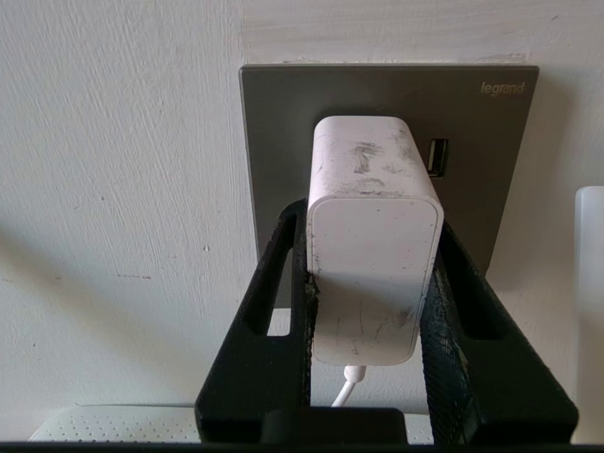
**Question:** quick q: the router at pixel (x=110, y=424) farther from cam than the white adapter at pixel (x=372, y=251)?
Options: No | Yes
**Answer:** Yes

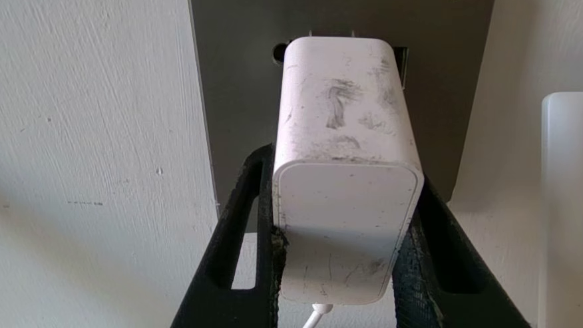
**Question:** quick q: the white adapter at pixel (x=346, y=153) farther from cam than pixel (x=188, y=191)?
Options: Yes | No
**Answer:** No

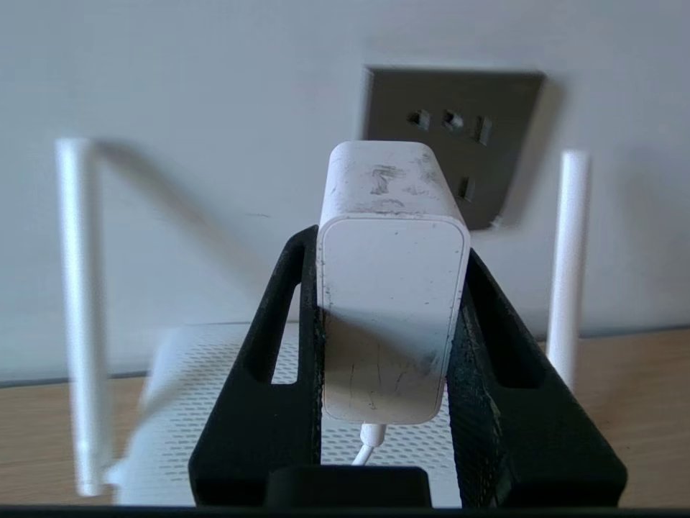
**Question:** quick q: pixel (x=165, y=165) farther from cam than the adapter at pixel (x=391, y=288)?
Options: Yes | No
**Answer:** Yes

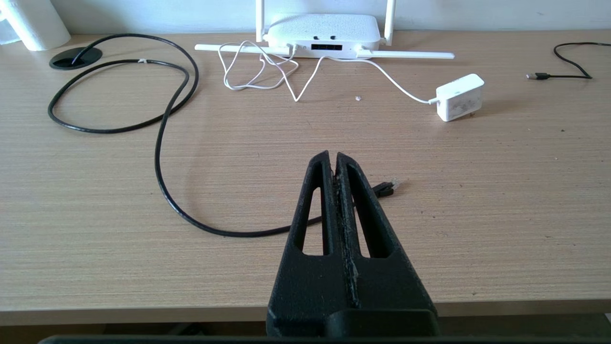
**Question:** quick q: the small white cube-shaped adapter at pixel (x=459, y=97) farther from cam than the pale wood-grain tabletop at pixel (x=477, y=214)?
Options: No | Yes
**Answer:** Yes

